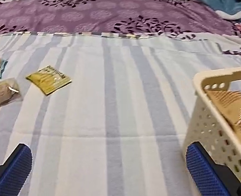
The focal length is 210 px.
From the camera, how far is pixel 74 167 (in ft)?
0.741

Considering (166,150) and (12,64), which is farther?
(12,64)

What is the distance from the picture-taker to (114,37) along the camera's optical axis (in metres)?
0.652

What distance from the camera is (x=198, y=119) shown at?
192 mm

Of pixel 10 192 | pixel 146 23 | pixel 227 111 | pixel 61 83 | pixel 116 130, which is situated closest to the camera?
pixel 10 192

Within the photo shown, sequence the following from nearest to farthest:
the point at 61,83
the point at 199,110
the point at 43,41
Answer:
the point at 199,110
the point at 61,83
the point at 43,41

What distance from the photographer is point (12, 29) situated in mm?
682

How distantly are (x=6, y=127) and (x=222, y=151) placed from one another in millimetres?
266

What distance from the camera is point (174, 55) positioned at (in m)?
0.476

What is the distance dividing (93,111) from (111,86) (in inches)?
2.74

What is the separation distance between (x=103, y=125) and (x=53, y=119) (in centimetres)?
7.1

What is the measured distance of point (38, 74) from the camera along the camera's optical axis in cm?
34.4

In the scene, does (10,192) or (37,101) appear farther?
(37,101)

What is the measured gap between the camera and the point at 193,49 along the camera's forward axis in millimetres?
628

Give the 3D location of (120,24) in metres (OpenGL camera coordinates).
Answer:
(0.001, 0.274, -0.744)

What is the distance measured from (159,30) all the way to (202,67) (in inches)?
14.06

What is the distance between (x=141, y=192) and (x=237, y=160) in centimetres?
11.2

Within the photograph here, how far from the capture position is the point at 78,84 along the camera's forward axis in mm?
348

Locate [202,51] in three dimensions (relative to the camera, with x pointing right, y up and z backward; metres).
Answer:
(0.268, 0.148, -0.629)

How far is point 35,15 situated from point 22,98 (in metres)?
0.620

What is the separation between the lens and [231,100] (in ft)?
0.560

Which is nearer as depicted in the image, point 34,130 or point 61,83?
point 34,130

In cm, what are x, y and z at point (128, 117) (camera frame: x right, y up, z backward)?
(1.2, -2.7, -29.1)
